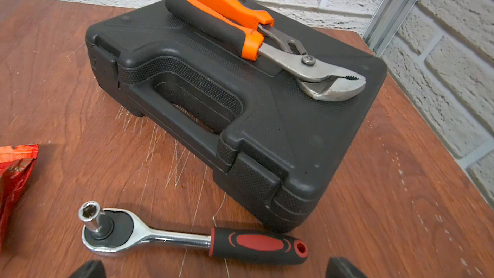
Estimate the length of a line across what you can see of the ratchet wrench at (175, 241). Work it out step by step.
Real size ~ 13.1 cm
Endpoints: (84, 225), (299, 263)
Size in pixels = sqrt((299 - 84)**2 + (263 - 225)**2) = 218 px
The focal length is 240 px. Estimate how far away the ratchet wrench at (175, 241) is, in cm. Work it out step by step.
Distance = focal length * real size / size in pixels = 240 * 13.1 / 218 = 14.4 cm
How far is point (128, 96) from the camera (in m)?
0.201
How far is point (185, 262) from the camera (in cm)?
15.3
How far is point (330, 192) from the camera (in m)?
0.205
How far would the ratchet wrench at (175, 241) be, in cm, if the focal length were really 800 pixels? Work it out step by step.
Distance = focal length * real size / size in pixels = 800 * 13.1 / 218 = 48.1 cm
